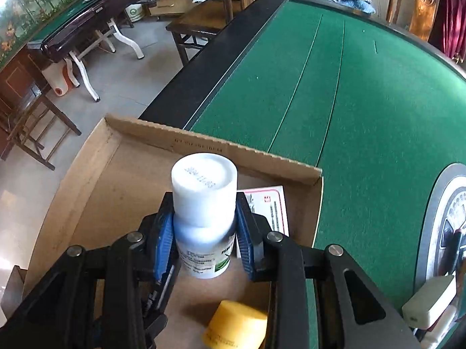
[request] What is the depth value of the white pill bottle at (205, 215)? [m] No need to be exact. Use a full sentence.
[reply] The estimated depth of the white pill bottle at (205, 215) from the camera is 0.09 metres.
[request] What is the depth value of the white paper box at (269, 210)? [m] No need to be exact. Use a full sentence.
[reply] The estimated depth of the white paper box at (269, 210) from the camera is 0.12 metres.
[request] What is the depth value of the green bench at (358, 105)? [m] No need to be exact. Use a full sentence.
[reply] The estimated depth of the green bench at (358, 105) from the camera is 0.19 metres.
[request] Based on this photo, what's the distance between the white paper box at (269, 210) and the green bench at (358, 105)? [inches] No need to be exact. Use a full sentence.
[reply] In the real scene, the white paper box at (269, 210) and the green bench at (358, 105) are separated by 7 inches, point to point.
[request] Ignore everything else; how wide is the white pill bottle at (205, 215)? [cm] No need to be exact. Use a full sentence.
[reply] To grasp the white pill bottle at (205, 215), the gripper must open about 3 centimetres.
